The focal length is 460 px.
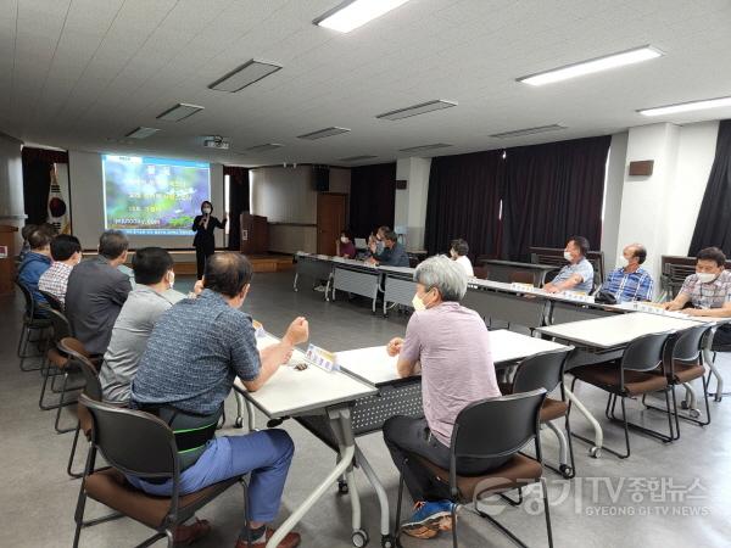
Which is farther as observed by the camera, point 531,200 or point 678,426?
point 531,200

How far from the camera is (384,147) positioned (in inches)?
339

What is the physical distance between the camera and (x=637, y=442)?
2912 millimetres

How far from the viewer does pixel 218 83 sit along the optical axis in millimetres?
4551

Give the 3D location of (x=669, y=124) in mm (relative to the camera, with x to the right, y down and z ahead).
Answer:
(3990, -1959, 5977)

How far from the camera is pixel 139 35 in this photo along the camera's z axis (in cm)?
341

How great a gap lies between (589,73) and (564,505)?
140 inches

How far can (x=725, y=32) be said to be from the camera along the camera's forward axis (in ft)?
10.1

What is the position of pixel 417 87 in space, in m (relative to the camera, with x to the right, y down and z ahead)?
(0.51, -1.85, 4.52)

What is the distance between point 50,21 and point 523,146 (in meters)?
7.20

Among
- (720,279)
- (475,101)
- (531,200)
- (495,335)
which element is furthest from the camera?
(531,200)

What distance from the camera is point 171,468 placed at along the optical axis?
1.40 meters

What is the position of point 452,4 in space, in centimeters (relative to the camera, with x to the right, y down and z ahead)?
(53, -165, 279)

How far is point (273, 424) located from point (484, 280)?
410cm

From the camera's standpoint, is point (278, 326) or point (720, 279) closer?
point (720, 279)

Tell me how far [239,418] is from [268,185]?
1104 centimetres

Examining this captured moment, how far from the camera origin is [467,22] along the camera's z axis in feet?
9.96

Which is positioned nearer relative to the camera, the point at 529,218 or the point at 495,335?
the point at 495,335

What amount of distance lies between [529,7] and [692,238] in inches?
196

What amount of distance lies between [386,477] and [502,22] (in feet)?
9.64

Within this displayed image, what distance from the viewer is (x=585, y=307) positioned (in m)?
4.10

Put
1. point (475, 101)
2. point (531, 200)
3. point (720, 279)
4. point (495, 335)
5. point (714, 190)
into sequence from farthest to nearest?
point (531, 200) > point (714, 190) > point (475, 101) > point (720, 279) > point (495, 335)

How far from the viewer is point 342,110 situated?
5.61 meters
